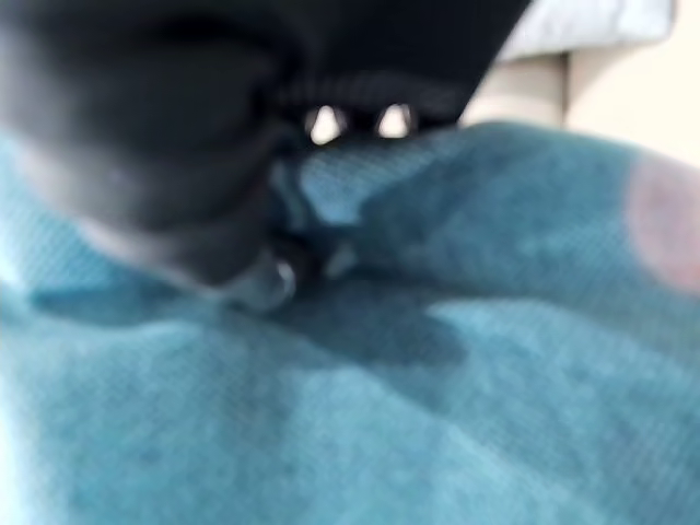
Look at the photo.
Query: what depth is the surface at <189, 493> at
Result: It's about 7.4cm away.
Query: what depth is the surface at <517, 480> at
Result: It's about 7.6cm away.
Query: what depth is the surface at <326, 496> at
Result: It's about 7.6cm away.
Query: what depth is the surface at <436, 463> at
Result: It's about 7.9cm away.
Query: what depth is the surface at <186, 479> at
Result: It's about 7.5cm away.
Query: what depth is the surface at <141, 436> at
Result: It's about 7.6cm away.
